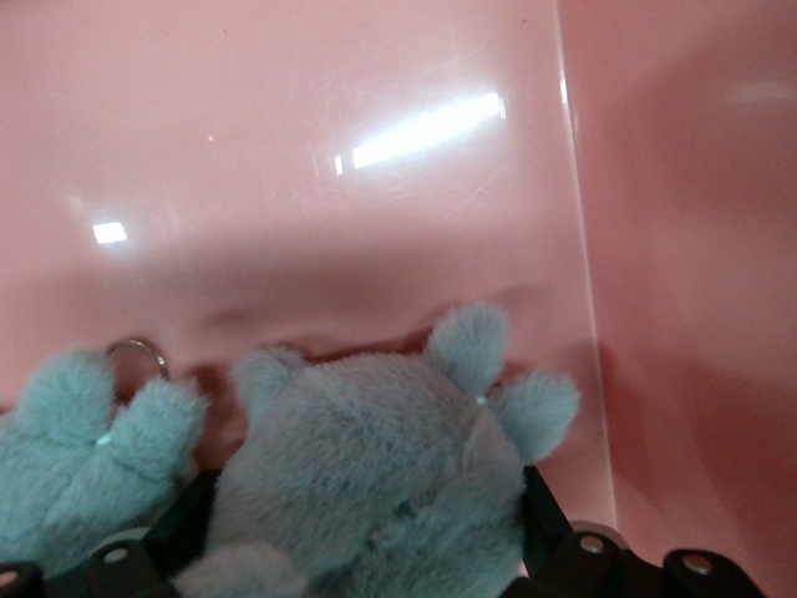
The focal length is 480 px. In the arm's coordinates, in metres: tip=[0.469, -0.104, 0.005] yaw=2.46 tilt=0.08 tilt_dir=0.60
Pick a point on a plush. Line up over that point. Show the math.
Plush: at (372, 475)
Spot straight below the gripper: (372, 456)
Offset right in the image ≈ 0.004 m
Offset up in the image ≈ 0.027 m, ignoring height (the point only appears below the landing spot because of the viewpoint)
Image right, in the arm's axes = (cos(yaw), sin(yaw)) = (cos(2.46), sin(2.46)) = (-0.777, 0.630)
Image up, in the arm's axes = (-sin(yaw), cos(yaw)) = (-0.630, -0.777)
Move = offset right * image right + offset up * image up = 0.004 * (-0.777, 0.630) + 0.027 * (-0.630, -0.777) = (-0.020, -0.018) m
Target = tip + move = (0.469, -0.104) + (-0.020, -0.018) = (0.449, -0.122) m
Length of the move = sqrt((-0.020)^2 + (-0.018)^2) = 0.027 m
Lined up before moving (within 0.02 m)? 0.027 >= 0.02, so no
